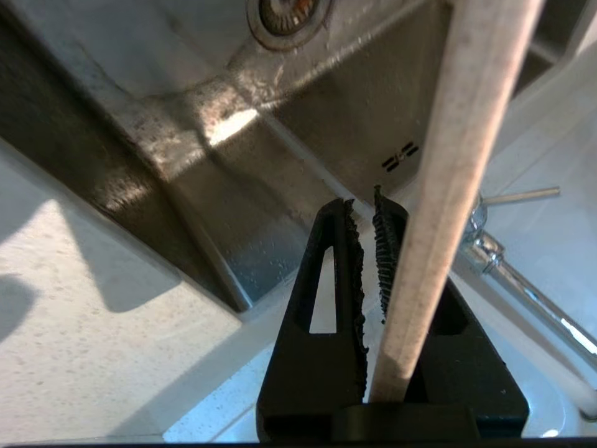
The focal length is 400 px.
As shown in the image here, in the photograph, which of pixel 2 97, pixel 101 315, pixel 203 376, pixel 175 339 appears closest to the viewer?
pixel 2 97

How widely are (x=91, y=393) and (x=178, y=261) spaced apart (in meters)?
0.115

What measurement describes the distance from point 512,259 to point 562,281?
0.062 metres

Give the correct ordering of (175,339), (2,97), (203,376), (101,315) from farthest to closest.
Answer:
(203,376) → (175,339) → (101,315) → (2,97)

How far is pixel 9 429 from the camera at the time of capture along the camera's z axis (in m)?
0.267

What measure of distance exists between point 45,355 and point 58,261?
77mm

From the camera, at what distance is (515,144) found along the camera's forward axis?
546mm

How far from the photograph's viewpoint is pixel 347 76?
0.522 meters

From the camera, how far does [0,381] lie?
231mm

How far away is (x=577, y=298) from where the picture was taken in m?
0.451

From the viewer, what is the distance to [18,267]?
18.7cm

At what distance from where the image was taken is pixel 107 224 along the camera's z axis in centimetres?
21.0

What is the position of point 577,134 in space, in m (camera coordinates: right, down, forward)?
(0.400, -0.129, 0.544)

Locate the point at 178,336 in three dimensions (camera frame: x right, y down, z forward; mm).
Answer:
(-96, 91, 327)

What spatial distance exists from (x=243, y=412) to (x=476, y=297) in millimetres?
301

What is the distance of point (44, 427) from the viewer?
0.292 m

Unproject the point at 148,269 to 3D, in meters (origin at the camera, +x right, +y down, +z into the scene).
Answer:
(-0.090, 0.028, 0.247)

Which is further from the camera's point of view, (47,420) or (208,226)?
(208,226)

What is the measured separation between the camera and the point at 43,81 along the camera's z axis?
30.3cm

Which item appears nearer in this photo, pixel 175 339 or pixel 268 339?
pixel 175 339

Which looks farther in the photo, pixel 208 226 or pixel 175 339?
pixel 208 226

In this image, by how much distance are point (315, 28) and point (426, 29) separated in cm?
16.9

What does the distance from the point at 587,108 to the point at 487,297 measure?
13.55 inches
